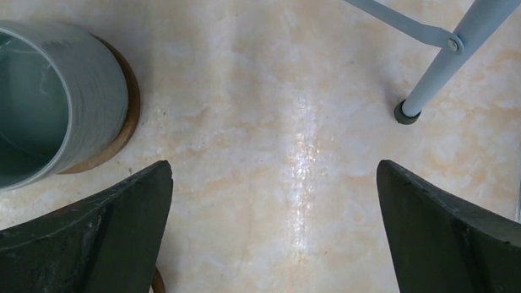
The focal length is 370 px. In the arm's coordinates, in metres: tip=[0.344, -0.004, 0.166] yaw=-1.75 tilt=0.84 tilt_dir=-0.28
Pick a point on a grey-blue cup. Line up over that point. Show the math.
Grey-blue cup: at (26, 87)
Spot straight below the gripper: (256, 136)
Error right in the image ≈ -0.166 m
Error up in the image ≈ 0.038 m
Image right, in the arm's axes = (cos(yaw), sin(yaw)) = (cos(-1.75), sin(-1.75)) = (-0.178, -0.984)
Image up, in the arm's axes = (-sin(yaw), cos(yaw)) = (0.984, -0.178)
Move = error right × image right + error up × image up = -0.166 × (-0.178, -0.984) + 0.038 × (0.984, -0.178) = (0.067, 0.157) m
Goal = tip + move = (0.344, -0.004) + (0.067, 0.157) = (0.411, 0.153) m
Distance to move = √(0.067² + 0.157²) = 0.171 m
Lined up before moving (within 0.02 m)? 0.171 ≥ 0.02, so no
